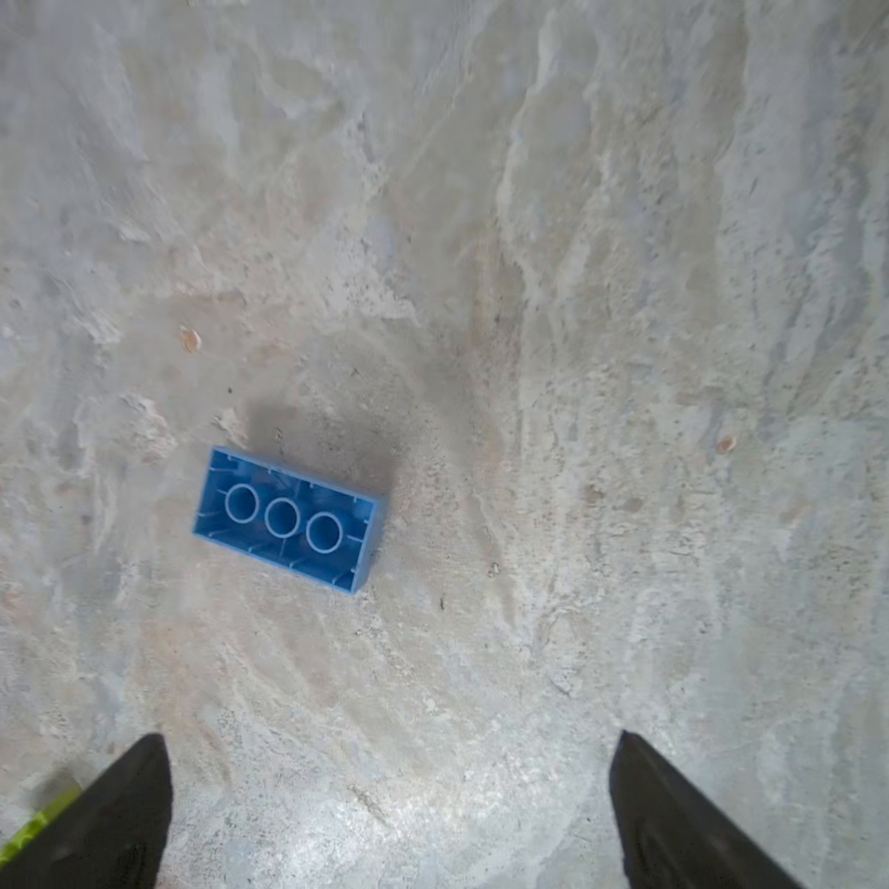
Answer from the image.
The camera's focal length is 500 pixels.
Operator: Can you see if the upturned blue brick at pixel (288, 520) is left of the fingertips? Write 1 for yes and 0 for no.
Robot: 1
Operator: how much further does the gripper need to advance to be level with the upturned blue brick at pixel (288, 520)
Robot: ~9.2 cm.
